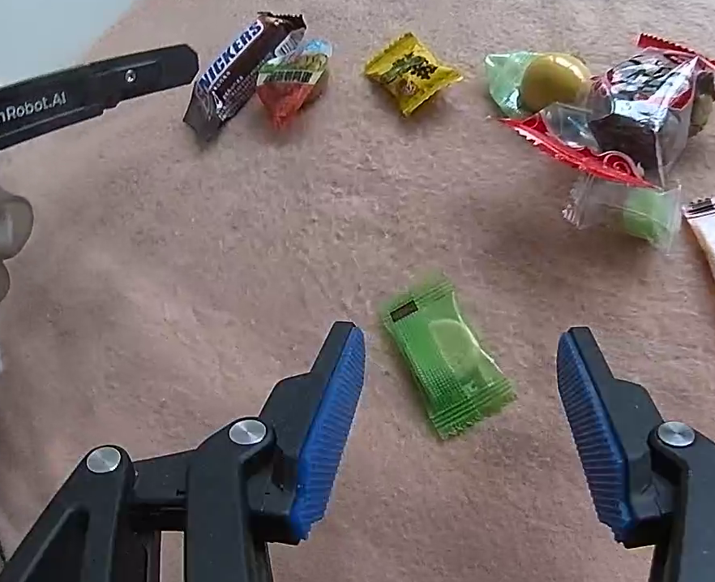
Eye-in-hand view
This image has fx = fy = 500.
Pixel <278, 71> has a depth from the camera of 213 millimetres.
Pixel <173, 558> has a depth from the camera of 150 millimetres.
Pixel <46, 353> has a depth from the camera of 214 millimetres.
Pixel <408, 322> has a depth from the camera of 156 millimetres.
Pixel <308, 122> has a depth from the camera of 214 millimetres.
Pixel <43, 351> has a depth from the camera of 216 millimetres.
